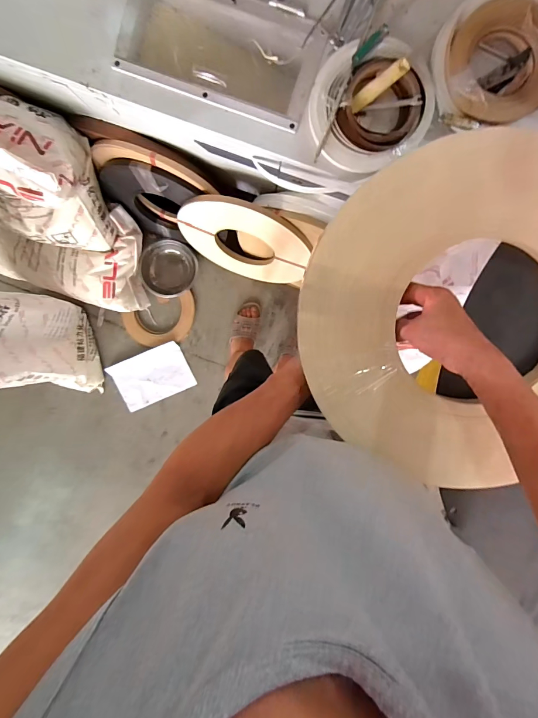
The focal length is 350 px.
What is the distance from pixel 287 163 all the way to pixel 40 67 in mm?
526

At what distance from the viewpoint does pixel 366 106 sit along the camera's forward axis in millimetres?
633

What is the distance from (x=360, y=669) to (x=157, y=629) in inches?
4.36

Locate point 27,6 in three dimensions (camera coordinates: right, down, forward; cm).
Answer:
(-46.3, -67.8, 58.9)

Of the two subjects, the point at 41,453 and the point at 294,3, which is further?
the point at 41,453

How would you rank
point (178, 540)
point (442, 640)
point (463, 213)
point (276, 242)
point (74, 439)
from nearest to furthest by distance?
point (442, 640)
point (178, 540)
point (463, 213)
point (276, 242)
point (74, 439)

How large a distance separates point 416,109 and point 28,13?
2.508ft

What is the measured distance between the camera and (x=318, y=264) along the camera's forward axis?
16.03 inches

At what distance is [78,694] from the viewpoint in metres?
0.184

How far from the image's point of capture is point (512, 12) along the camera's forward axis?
0.588m

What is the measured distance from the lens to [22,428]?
142.9cm

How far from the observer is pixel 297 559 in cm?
25.7

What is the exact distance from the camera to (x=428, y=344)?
395 millimetres

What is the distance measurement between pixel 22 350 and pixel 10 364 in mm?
54

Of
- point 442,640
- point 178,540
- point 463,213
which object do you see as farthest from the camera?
point 463,213

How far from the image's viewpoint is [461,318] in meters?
0.386

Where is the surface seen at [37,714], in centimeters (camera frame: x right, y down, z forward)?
(-10.9, 16.4, 17.4)

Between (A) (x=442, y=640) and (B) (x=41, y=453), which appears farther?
(B) (x=41, y=453)

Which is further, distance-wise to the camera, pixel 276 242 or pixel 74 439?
pixel 74 439

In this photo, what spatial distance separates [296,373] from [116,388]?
3.668 feet

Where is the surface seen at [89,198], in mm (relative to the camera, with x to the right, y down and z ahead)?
(-514, -460, 935)

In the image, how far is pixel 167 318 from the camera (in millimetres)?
1319

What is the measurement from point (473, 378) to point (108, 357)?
4.225 feet
